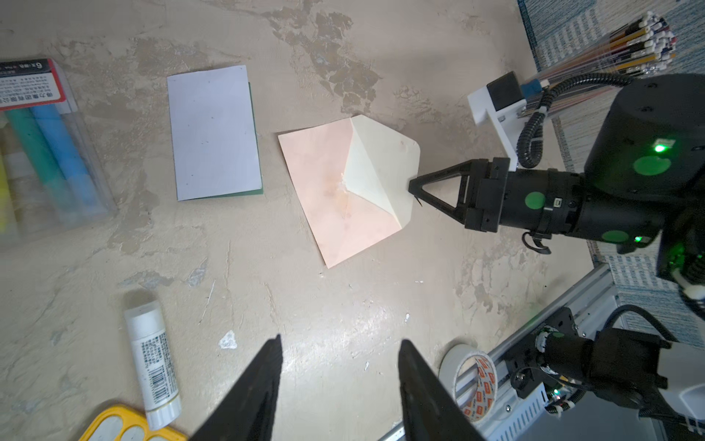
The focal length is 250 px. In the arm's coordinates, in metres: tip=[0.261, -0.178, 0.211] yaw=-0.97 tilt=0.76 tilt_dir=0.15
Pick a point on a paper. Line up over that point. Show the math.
Paper: at (214, 136)
Going straight down, the gripper lands at: (267, 297)
Offset right in the picture: about -0.064 m
Offset up in the picture: about 0.158 m
Picture right, in the arm's axes = (cos(yaw), sin(yaw)) = (cos(-0.97), sin(-0.97)) = (0.565, -0.825)
Picture up, in the arm's axes = (-sin(yaw), cos(yaw)) = (0.825, 0.565)
Move = offset right * picture right + offset up * picture up = -0.064 * (0.565, -0.825) + 0.158 * (0.825, 0.565) = (0.094, 0.142) m
Goal = tip + move = (0.261, -0.178) + (0.094, 0.142) = (0.355, -0.036) m
Distance to move = sqrt(0.094^2 + 0.142^2) = 0.170 m
Lined up to begin with (within 0.02 m)? 0.170 >= 0.02, so no
